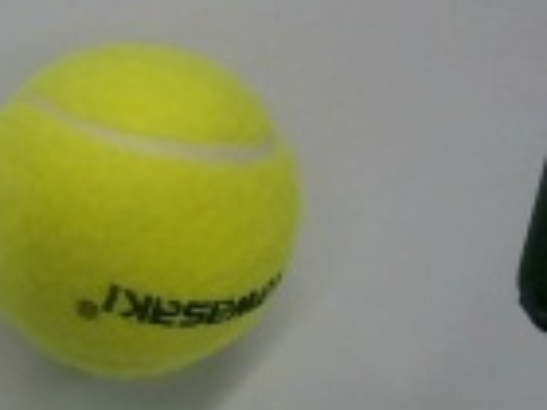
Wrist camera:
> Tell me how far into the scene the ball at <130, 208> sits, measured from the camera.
About 0.141 m from the camera.
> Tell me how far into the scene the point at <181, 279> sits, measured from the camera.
About 0.145 m from the camera.
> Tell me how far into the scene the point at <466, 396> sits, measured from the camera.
About 0.210 m from the camera.
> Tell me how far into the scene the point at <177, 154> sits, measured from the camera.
About 0.145 m from the camera.
